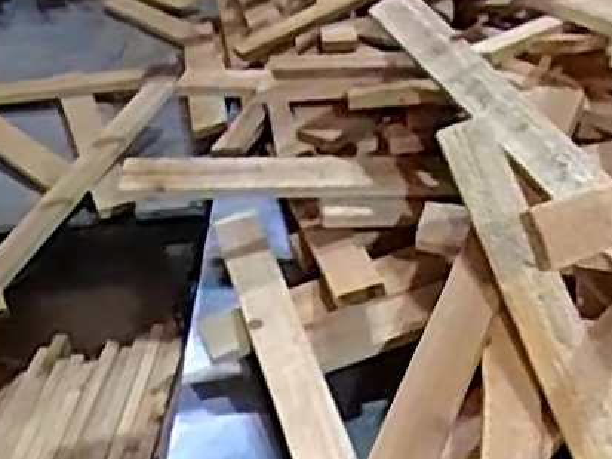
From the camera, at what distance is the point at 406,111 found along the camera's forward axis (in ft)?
3.395

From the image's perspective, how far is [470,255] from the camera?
811 mm

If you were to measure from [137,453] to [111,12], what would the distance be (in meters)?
1.142

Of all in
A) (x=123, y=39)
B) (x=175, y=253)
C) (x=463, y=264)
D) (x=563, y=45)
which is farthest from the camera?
(x=123, y=39)

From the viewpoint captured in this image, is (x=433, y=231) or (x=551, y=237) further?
(x=433, y=231)

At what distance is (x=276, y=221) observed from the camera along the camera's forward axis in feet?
3.811

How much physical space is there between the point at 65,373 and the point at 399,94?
19.82 inches

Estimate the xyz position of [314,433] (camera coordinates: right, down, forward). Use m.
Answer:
(0.007, 0.168, 0.807)

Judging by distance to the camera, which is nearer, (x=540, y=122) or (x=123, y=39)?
(x=540, y=122)

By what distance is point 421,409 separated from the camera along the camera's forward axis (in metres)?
0.752

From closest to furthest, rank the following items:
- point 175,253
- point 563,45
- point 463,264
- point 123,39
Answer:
point 463,264
point 563,45
point 175,253
point 123,39

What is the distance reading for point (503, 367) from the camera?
2.492 feet

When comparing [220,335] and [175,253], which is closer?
[220,335]

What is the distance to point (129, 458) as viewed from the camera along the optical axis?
103.6 centimetres

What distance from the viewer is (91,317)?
1919 mm

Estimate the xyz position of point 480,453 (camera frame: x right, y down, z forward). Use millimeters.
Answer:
(133, 171, 734)

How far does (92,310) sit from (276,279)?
1045 millimetres

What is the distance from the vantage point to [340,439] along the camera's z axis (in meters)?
0.790

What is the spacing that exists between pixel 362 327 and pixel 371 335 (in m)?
0.014

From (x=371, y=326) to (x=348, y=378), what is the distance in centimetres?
5.3

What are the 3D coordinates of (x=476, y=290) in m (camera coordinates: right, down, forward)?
(0.140, 0.050, 0.796)

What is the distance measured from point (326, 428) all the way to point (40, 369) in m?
0.503

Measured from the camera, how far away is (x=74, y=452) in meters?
1.051
